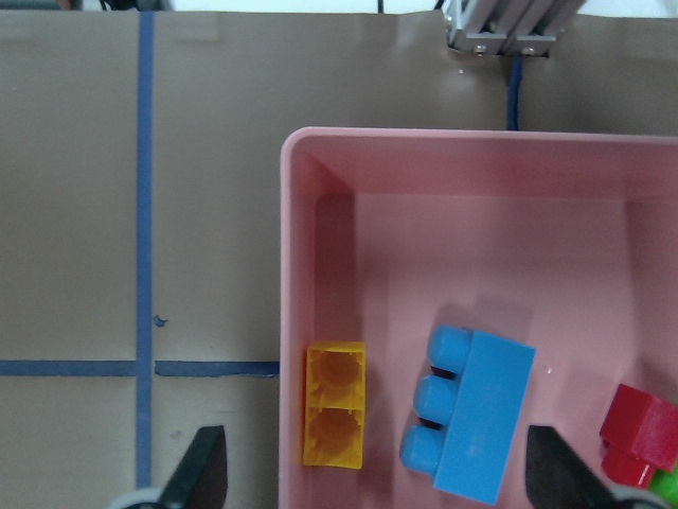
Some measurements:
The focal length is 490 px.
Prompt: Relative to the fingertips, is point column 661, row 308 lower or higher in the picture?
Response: Higher

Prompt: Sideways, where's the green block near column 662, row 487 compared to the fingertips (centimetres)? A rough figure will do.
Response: Right by 18 cm

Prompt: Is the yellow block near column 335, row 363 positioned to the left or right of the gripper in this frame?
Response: Left

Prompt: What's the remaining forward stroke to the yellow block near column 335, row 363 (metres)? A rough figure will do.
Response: 0.11 m

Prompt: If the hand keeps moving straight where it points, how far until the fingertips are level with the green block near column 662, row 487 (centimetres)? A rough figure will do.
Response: 13 cm

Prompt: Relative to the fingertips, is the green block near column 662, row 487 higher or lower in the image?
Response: Lower

